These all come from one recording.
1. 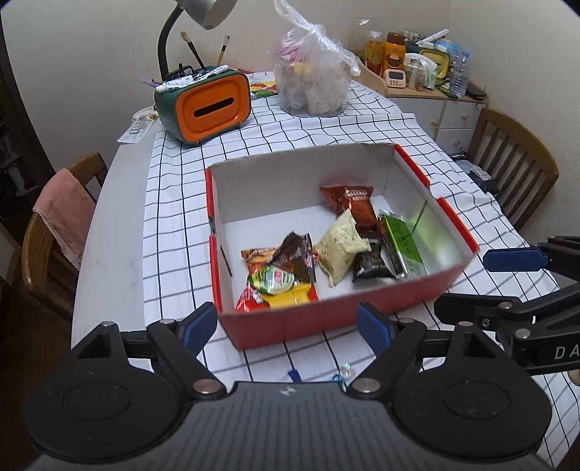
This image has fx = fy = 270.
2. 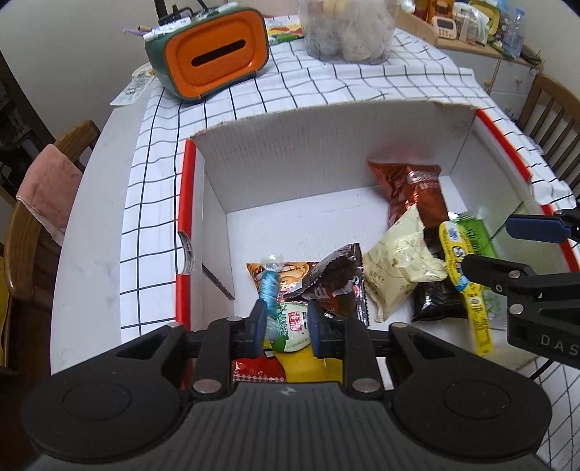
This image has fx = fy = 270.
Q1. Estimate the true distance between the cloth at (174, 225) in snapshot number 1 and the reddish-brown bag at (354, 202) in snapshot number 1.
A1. 279 millimetres

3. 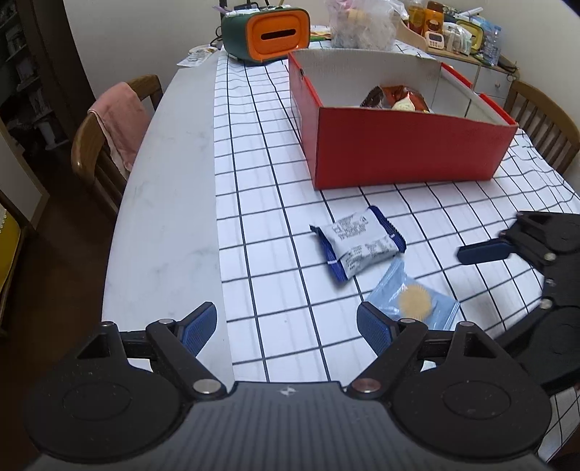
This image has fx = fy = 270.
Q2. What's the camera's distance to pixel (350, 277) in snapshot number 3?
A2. 235 millimetres

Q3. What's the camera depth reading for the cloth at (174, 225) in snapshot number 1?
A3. 412 millimetres

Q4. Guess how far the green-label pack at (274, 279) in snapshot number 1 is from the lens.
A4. 297 millimetres

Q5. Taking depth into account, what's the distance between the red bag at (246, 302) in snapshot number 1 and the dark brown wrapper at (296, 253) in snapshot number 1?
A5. 78 millimetres

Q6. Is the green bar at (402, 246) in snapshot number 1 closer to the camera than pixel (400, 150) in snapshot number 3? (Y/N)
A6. N

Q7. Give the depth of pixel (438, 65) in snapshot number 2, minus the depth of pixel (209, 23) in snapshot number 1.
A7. -76 millimetres

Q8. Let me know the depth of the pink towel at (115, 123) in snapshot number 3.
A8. 522 millimetres

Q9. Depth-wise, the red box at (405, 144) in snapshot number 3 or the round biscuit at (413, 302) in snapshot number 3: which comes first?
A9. The round biscuit

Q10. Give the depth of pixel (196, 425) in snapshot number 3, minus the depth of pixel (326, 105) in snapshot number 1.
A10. -566 millimetres

